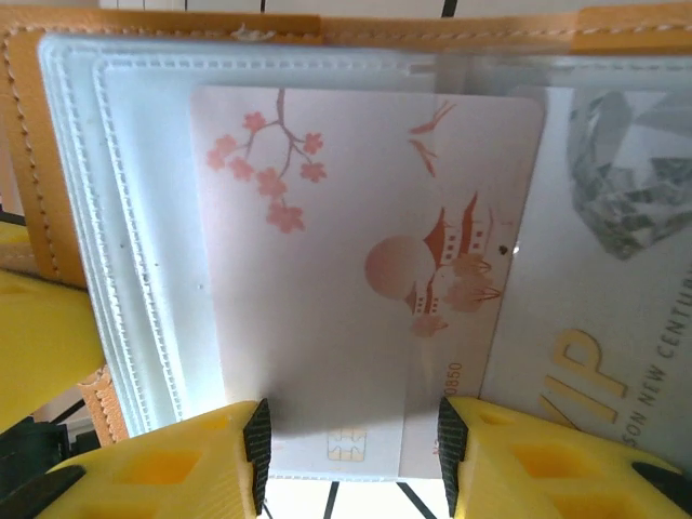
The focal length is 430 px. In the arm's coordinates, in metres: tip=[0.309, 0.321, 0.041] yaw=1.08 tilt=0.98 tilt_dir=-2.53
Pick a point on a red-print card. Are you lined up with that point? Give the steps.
Red-print card: at (361, 211)
Where the gripper would land if it went straight down: (355, 421)
Offset right in the picture ≈ 0.013 m
Offset up in the picture ≈ 0.046 m
Picture right, in the arm's axes = (cos(yaw), sin(yaw)) = (cos(1.08), sin(1.08)) = (0.471, 0.882)
Picture up, in the arm's axes = (-sin(yaw), cos(yaw)) = (-0.882, 0.471)
Move = offset right * picture right + offset up * picture up = 0.013 * (0.471, 0.882) + 0.046 * (-0.882, 0.471) = (-0.034, 0.033) m
New position = tip + move = (0.309, 0.321) + (-0.034, 0.033) = (0.275, 0.354) m
Distance to move = sqrt((-0.034)^2 + 0.033^2) = 0.047 m
Lined up (within 0.02 m)? 0.047 >= 0.02, so no
